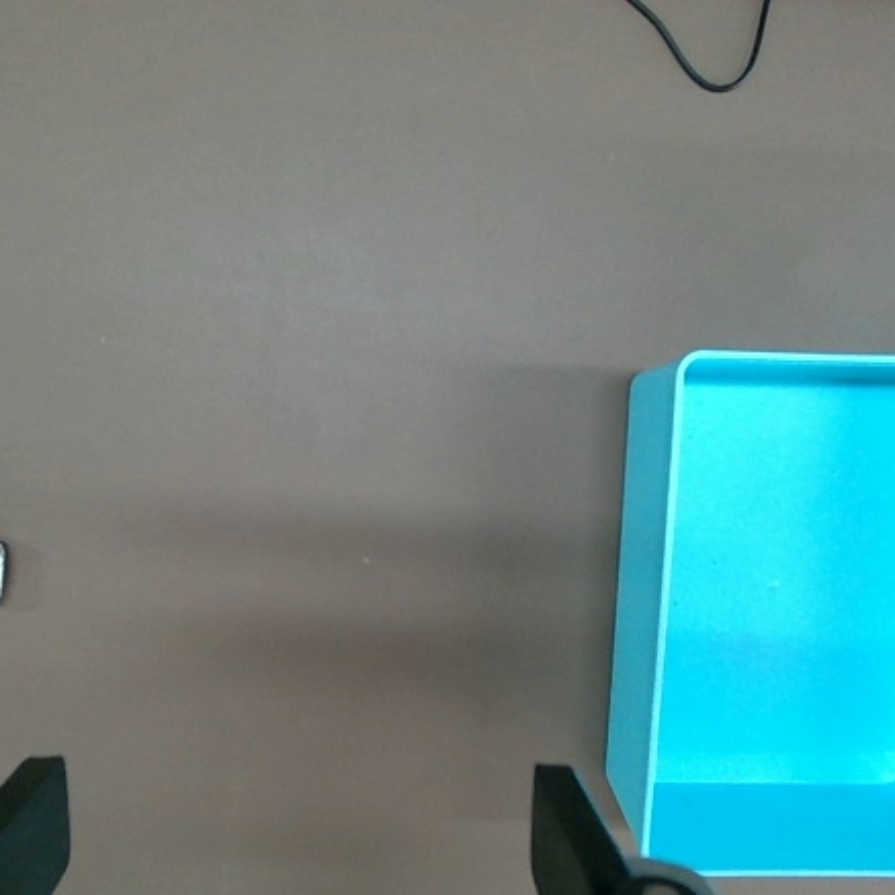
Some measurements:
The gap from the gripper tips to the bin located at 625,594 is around 423 mm.
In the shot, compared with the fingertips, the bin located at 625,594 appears higher.
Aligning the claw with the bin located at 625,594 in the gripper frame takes 196 mm right and 52 mm down.
